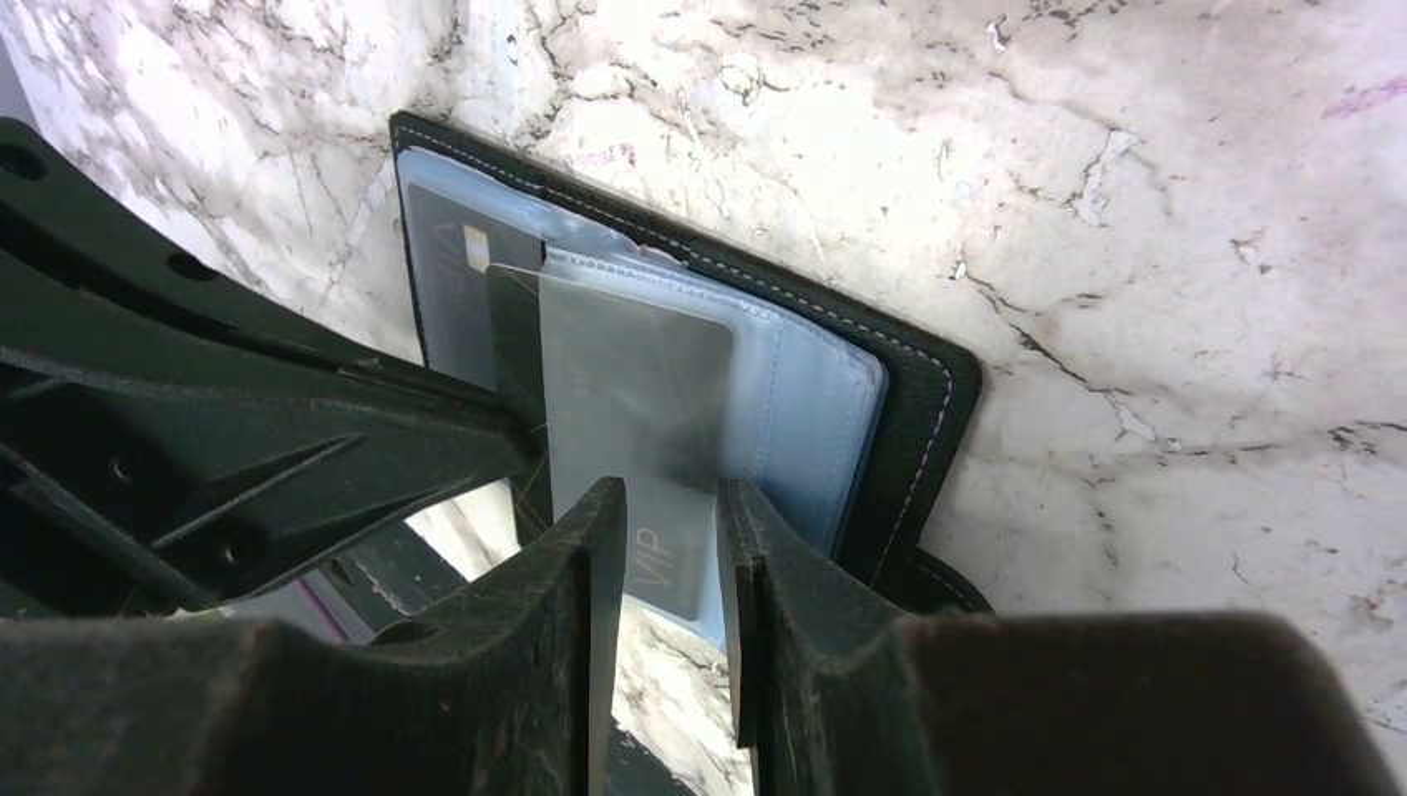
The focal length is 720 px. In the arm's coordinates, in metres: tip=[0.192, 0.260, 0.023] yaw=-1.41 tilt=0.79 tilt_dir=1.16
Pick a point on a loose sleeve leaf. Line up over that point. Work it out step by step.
Loose sleeve leaf: at (639, 390)
Where the gripper would land: (695, 478)
Error right in the image ≈ -0.013 m
Error up in the image ≈ 0.017 m
Image right, in the arm's axes = (cos(yaw), sin(yaw)) = (cos(-1.41), sin(-1.41)) = (0.160, -0.987)
Image up, in the arm's axes = (-sin(yaw), cos(yaw)) = (0.987, 0.160)
Move = error right × image right + error up × image up = -0.013 × (0.160, -0.987) + 0.017 × (0.987, 0.160) = (0.015, 0.016) m
New position = tip + move = (0.192, 0.260) + (0.015, 0.016) = (0.207, 0.276) m
Distance to move = √(0.015² + 0.016²) = 0.022 m
Already lined up (within 0.02 m)? 0.022 ≥ 0.02, so no
